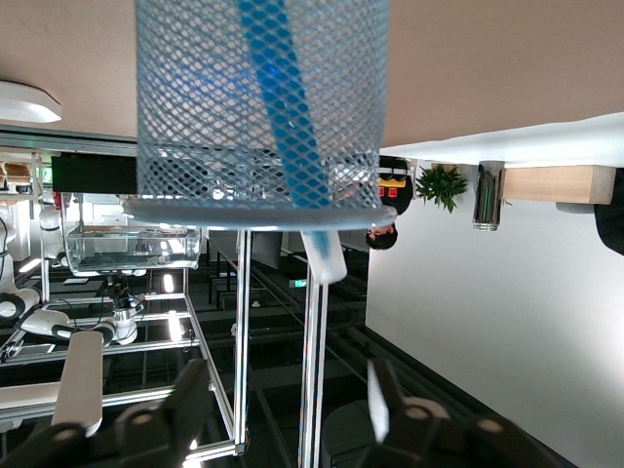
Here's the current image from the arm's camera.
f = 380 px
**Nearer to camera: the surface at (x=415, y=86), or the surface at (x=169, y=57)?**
the surface at (x=169, y=57)

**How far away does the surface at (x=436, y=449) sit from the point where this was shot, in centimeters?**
10.1cm

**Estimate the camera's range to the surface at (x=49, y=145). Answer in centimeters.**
112.1cm

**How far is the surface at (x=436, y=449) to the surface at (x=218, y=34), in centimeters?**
11.9cm

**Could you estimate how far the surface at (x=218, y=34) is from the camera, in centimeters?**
8.6cm

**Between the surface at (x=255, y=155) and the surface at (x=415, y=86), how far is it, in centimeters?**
25.3cm

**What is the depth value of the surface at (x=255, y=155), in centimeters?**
8.8cm

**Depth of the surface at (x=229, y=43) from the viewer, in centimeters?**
8.6cm

